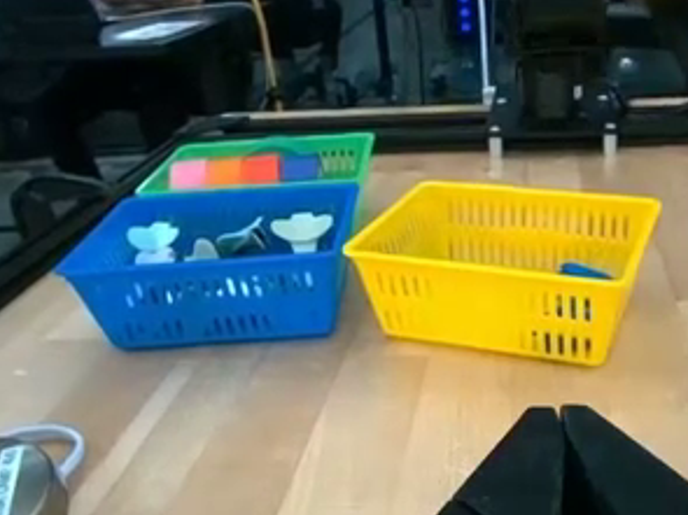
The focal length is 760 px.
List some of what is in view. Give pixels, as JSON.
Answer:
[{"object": "yellow basket", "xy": [504, 266]}]

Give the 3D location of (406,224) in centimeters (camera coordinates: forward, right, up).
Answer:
(46.6, 4.0, 2.0)

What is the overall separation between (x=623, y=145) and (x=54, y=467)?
0.55 meters

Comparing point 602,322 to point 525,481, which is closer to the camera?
point 525,481

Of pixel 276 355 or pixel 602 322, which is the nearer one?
pixel 602 322

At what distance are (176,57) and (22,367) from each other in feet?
6.39

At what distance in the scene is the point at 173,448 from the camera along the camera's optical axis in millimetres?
363

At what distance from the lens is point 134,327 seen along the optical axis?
0.44 m

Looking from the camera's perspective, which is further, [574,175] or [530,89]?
[530,89]

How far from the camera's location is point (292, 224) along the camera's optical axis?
1.588 feet

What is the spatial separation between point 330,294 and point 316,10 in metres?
2.81

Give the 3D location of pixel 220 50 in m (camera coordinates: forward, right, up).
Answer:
(2.305, -0.339, 0.591)

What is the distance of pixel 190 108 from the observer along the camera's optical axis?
7.730 feet

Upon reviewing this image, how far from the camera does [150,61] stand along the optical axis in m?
2.35

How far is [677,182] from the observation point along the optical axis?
1.917ft

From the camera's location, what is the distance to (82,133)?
262.5 cm

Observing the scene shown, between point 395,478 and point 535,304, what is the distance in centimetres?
10.8

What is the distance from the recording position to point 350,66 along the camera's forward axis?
3148mm
